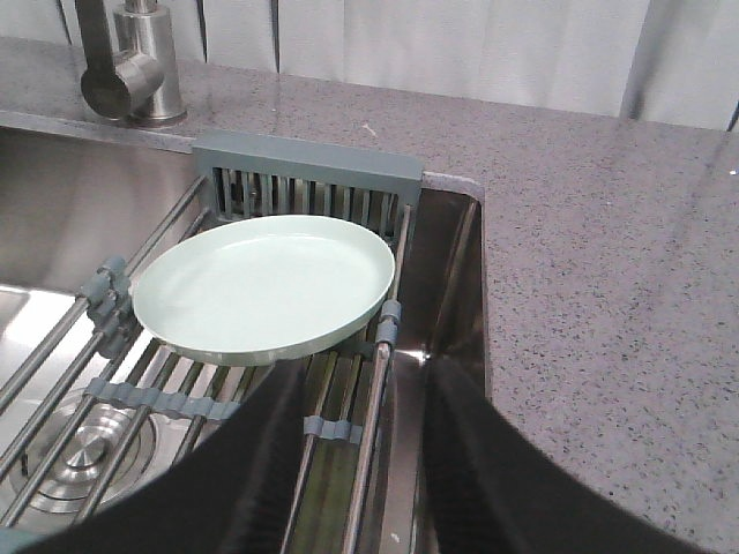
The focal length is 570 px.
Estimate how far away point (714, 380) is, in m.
0.305
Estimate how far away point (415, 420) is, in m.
0.514
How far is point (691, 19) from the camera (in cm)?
54.2
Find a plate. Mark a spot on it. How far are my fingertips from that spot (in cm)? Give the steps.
Where the fingertips would meet: at (368, 400), depth ~ 12.0 cm
Plate: at (258, 291), depth ~ 42.5 cm
Forward = object depth - fingertip depth = 42.5 - 12.0 = 30.5 cm
Right of the fingertips ~ -8.2 cm
Down from the fingertips ~ -0.5 cm
Distance = sqrt(forward**2 + right**2 + down**2) = sqrt(30.5**2 + (-8.2)**2 + (-0.5)**2) = 31.6 cm
